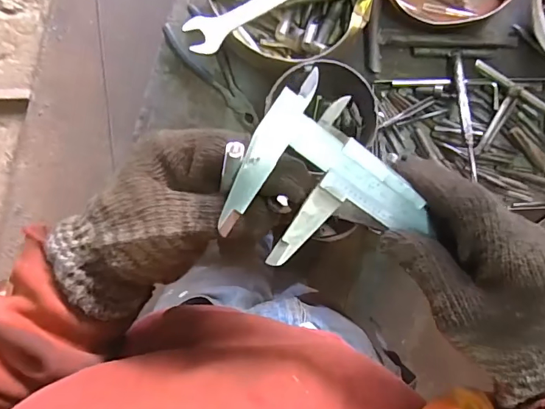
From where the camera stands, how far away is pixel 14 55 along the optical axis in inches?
49.23

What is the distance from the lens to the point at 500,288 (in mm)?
231

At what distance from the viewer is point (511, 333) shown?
235mm

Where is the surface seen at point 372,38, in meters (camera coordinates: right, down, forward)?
(0.122, -0.200, 0.522)

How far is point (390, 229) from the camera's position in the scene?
0.891 feet

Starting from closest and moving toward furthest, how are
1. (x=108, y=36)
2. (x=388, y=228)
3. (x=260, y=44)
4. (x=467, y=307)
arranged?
(x=467, y=307), (x=388, y=228), (x=260, y=44), (x=108, y=36)

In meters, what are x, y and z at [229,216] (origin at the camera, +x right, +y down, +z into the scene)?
(-0.023, 0.007, 0.254)

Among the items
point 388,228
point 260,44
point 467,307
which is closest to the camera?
point 467,307

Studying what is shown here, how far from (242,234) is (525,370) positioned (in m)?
0.185

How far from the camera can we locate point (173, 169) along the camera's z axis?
0.278 metres

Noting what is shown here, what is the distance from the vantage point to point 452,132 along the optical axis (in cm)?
53.6

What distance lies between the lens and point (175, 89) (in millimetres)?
556

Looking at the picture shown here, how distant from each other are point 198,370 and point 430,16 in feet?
1.585

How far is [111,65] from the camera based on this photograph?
48.87 inches

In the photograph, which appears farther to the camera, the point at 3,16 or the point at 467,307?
the point at 3,16

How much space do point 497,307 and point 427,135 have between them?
346 mm

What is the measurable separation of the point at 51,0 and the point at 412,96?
1.094m

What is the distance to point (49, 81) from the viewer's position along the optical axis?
1.238m

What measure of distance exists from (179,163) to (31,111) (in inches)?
45.52

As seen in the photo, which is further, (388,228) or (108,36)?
(108,36)

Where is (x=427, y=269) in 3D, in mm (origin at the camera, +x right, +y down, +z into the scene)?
(95, 40, 261)

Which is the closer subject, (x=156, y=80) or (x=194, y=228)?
(x=194, y=228)

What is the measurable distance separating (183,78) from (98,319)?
344 mm
